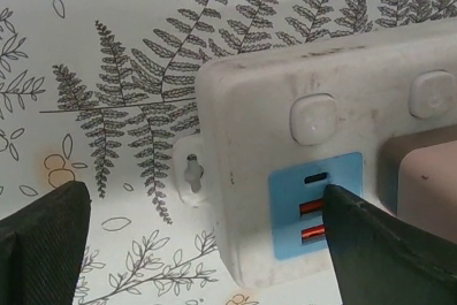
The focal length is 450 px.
- Left or right of the claw is the power strip? Tell me briefly.
- My answer: right.
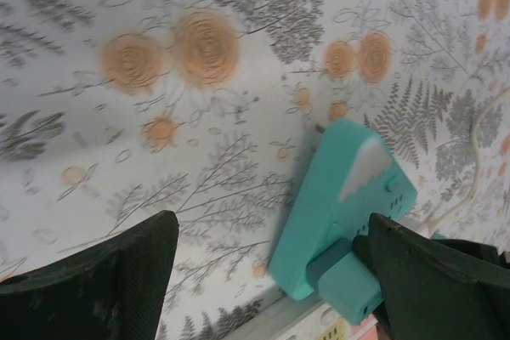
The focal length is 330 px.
- Left or right of the claw is the power strip? Tell me briefly.
- My answer: right.
